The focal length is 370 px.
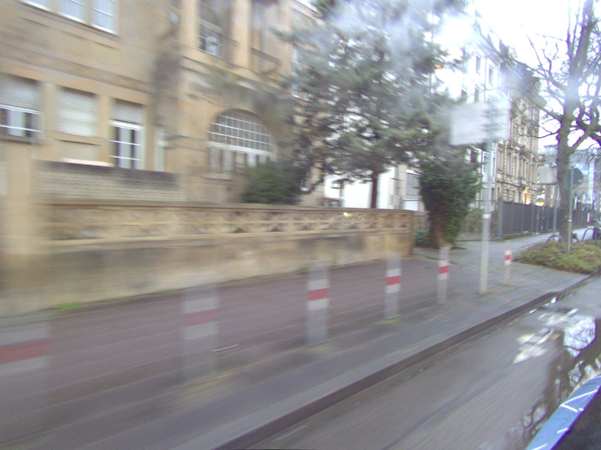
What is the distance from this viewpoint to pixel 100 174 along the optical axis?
28.1ft

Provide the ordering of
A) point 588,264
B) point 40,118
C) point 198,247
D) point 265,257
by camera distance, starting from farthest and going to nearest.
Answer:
1. point 588,264
2. point 40,118
3. point 265,257
4. point 198,247

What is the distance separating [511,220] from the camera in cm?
2136

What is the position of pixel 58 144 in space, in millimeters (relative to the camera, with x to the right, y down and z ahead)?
(-6503, -2081, 9555)

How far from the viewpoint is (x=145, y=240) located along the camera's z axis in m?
5.41

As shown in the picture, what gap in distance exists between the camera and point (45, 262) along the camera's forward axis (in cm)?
443

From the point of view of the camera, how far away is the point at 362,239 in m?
9.87

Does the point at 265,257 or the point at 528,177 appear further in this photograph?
the point at 528,177

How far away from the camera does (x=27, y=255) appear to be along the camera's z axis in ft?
13.9

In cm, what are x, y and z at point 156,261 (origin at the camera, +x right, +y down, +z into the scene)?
(-219, 55, 555)

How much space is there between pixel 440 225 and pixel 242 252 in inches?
378

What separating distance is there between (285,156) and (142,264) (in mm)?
6400

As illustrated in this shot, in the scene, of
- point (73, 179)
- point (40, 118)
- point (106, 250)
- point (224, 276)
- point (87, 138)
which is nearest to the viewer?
point (106, 250)

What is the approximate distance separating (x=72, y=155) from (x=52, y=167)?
7.60 feet

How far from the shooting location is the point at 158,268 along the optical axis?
562 cm

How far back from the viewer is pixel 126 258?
5.19 meters

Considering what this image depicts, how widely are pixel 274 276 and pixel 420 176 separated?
928 centimetres

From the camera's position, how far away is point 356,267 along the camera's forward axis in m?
8.95

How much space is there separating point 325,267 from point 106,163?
700 centimetres

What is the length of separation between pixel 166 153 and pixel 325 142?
464 cm

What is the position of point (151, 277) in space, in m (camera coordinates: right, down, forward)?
(-2.26, 0.78, 5.53)

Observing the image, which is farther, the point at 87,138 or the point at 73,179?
the point at 87,138

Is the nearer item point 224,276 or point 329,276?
point 224,276
